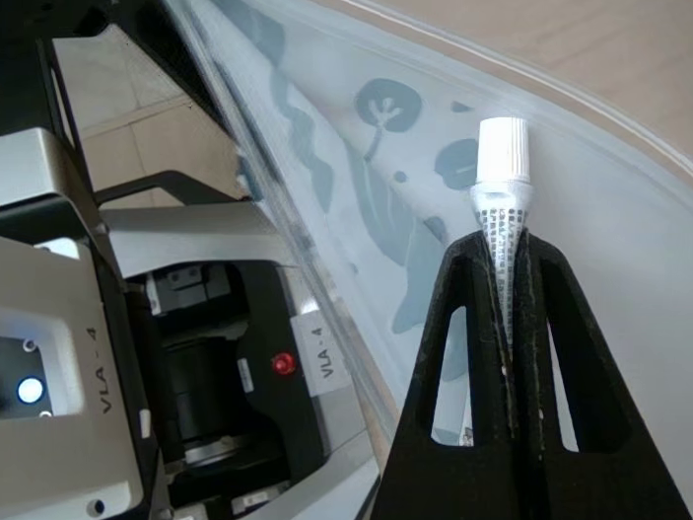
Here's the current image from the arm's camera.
How far does the camera sit from the spot at pixel (620, 98)? Report lengths in centimeters. No need to be exact. Approximately 28 cm.
Camera distance of the spot at pixel (40, 505)? Report lengths in centimeters. No need to be exact. Close to 37 cm.
Depth estimate for the spot at pixel (55, 353), please. Report lengths in centimeters. No need to be exact. It's about 47 cm away.
